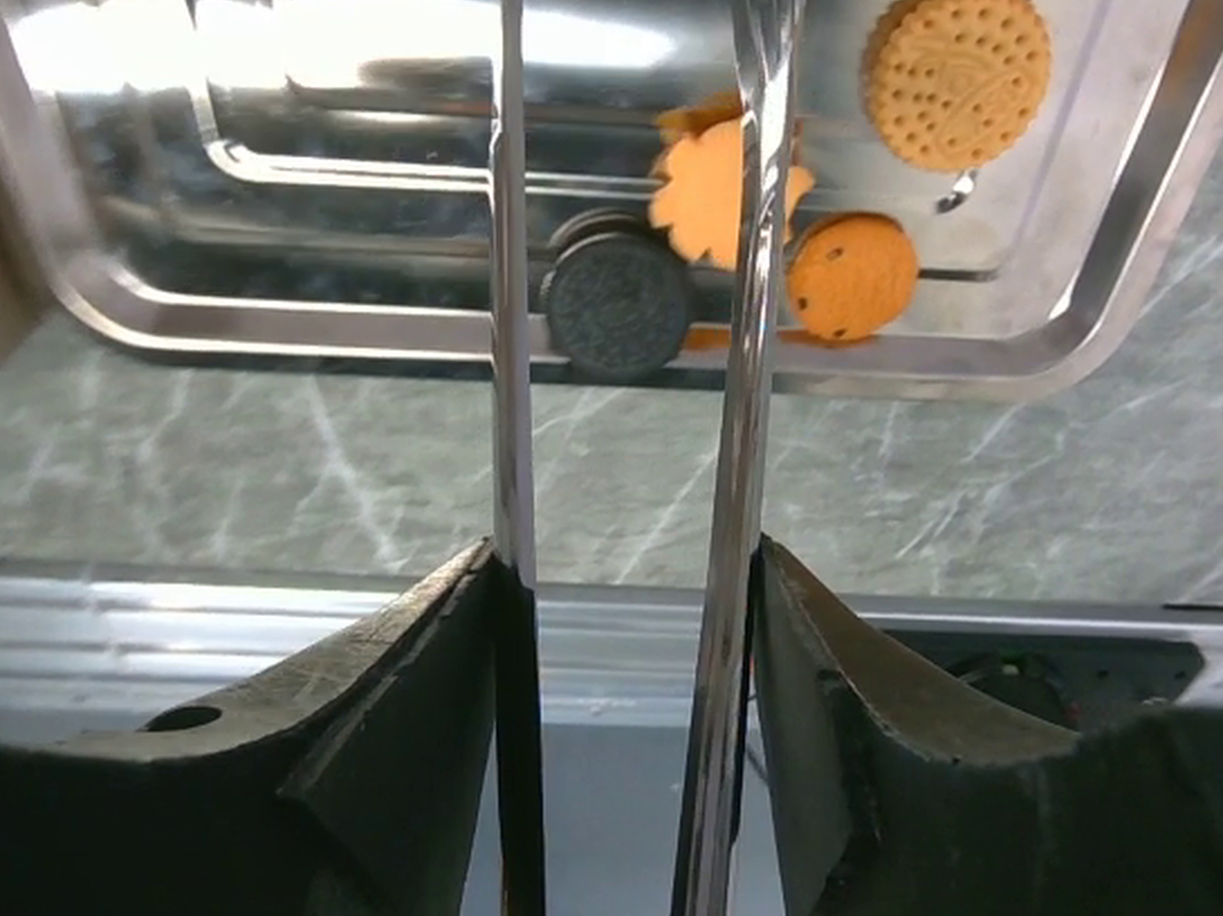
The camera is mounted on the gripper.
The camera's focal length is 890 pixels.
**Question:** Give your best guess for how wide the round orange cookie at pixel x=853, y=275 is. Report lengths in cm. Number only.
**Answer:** 4.1

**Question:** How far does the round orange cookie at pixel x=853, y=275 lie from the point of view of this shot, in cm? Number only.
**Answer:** 27.4

